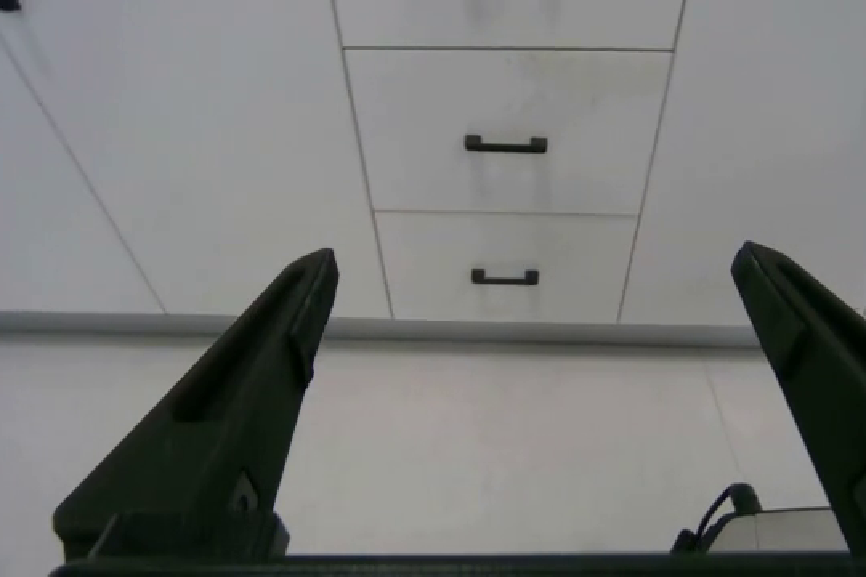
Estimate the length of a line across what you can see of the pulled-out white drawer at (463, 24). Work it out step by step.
Actual span ≈ 36.8 cm
Edge pixels: (340, 24), (675, 24)
Span in pixels = 675 - 340 = 335 px
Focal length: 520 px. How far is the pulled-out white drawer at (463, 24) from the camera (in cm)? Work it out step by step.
Depth = focal length · actual span / span in pixels = 520 · 36.8 / 335 = 57.1 cm
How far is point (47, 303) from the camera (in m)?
0.855
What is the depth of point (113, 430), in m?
0.820
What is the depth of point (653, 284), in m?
0.800
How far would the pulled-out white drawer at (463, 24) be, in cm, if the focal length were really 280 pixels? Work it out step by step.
Depth = focal length · actual span / span in pixels = 280 · 36.8 / 335 = 30.8 cm
